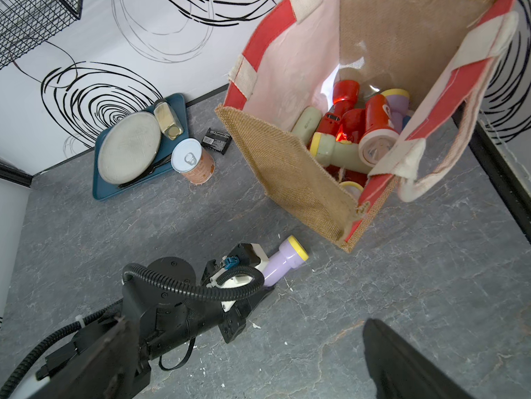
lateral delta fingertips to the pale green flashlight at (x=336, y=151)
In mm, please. Approximately 120 millimeters to the right.
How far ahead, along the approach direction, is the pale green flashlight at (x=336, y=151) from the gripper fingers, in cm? About 27.0 centimeters along the axis.
